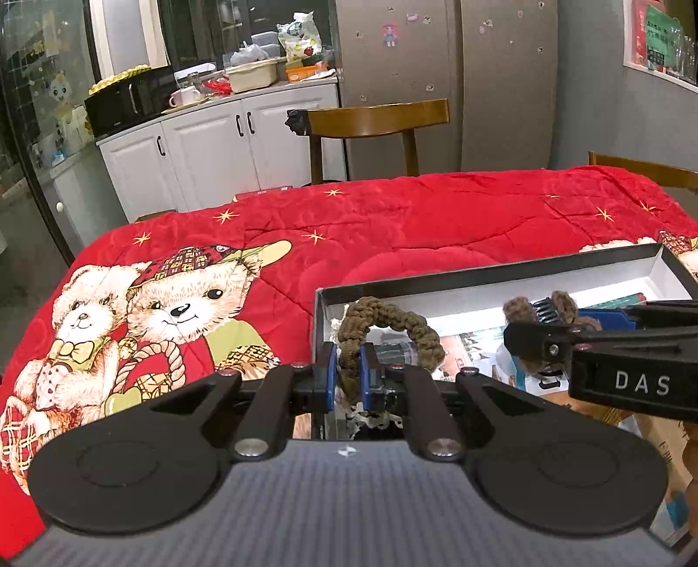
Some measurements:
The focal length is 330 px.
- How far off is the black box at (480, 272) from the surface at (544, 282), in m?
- 0.058 m
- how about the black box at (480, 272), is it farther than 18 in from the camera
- No
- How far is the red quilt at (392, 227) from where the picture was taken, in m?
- 0.326 m
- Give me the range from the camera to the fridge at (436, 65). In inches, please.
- 39.3 in
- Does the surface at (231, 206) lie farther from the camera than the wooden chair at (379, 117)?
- No
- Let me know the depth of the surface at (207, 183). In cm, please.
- 158.8 cm
